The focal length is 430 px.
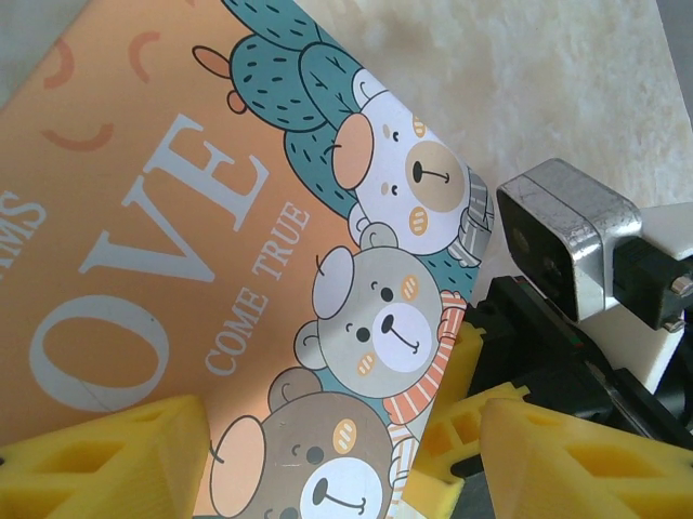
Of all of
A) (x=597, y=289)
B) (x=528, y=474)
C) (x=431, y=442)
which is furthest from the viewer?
(x=431, y=442)

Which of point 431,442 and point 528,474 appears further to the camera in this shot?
point 431,442

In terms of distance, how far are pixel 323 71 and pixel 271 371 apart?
82 millimetres

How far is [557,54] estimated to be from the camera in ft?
1.005

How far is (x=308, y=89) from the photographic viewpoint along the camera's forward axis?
0.114 metres

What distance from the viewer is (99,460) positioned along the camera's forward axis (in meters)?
0.072

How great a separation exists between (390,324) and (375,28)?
0.166m

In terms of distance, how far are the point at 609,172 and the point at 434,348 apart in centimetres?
30.0

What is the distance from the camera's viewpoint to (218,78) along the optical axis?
0.101 meters

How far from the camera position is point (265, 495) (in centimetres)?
10.1

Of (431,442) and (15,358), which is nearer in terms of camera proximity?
(15,358)

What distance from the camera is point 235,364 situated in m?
0.099

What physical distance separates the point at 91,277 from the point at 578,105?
1.155 feet

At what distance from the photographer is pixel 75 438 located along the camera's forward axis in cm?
7.1

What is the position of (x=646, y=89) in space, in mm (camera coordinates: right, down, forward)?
(280, -159, 384)

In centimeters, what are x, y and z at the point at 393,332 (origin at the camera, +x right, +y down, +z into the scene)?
(1.6, 2.0, 12.4)

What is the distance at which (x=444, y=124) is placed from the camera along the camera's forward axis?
0.241 metres

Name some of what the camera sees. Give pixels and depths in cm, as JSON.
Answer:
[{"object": "tin", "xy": [164, 216], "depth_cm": 9.2}]
